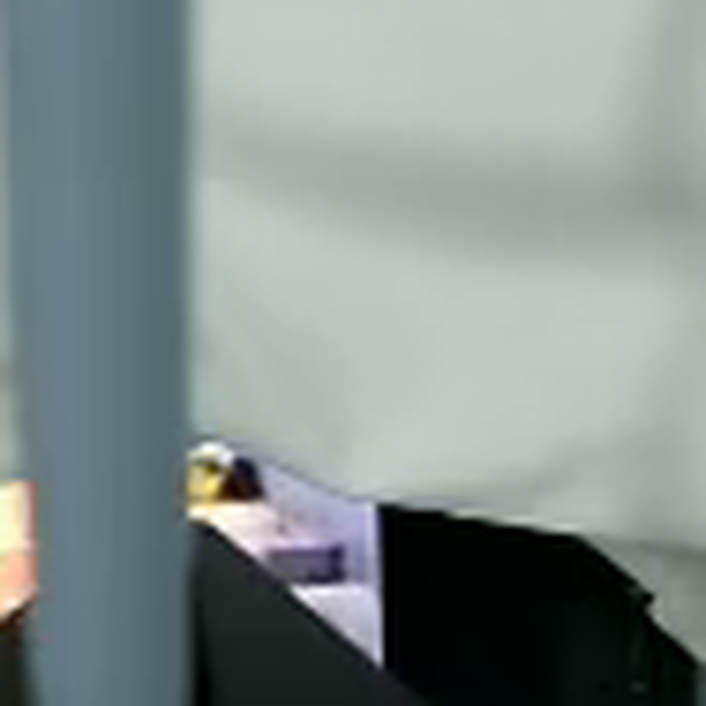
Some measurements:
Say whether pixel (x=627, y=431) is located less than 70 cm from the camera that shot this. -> Yes
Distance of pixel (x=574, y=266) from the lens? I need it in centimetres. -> 34.2 cm
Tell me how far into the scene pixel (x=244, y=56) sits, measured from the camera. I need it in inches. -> 12.9 in
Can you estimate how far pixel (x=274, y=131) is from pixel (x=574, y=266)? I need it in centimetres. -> 6.2 cm
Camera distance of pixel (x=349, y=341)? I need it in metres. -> 0.334 m
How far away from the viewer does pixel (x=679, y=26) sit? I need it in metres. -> 0.339 m
